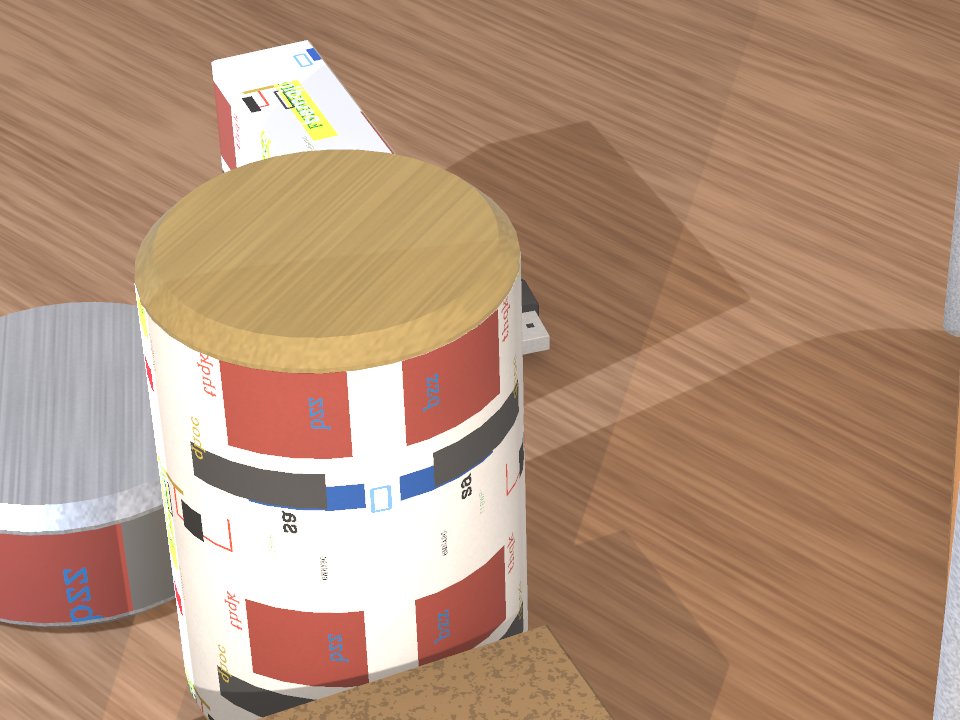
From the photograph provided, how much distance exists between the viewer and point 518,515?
1.625ft

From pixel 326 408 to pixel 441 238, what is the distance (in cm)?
4.4

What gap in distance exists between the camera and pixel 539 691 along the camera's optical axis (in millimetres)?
474

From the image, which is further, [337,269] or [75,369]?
[75,369]

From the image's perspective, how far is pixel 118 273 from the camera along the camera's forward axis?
0.66 m

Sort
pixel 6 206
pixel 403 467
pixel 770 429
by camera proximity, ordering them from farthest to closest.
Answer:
1. pixel 6 206
2. pixel 770 429
3. pixel 403 467

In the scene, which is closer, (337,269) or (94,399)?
(337,269)

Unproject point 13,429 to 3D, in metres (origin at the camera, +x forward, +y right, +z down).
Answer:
(0.546, -0.104, 0.015)

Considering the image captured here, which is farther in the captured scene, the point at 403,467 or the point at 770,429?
the point at 770,429

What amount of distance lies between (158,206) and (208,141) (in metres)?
0.04

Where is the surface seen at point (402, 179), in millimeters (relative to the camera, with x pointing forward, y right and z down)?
(485, -15, -36)

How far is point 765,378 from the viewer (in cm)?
61.3

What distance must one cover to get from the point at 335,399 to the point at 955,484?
17.8 centimetres

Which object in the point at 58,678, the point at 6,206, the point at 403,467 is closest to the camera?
the point at 403,467

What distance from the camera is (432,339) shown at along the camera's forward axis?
1.463 feet

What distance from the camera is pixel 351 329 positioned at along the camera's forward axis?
1.455 ft

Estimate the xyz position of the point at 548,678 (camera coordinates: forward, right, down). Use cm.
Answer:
(47.7, 1.3, 6.2)

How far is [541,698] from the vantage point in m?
0.47

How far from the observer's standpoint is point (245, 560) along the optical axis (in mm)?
473

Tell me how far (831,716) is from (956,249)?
0.15 metres

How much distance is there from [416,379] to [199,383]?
0.133ft

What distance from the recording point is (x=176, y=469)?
1.557 feet

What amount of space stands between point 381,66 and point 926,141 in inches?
6.56
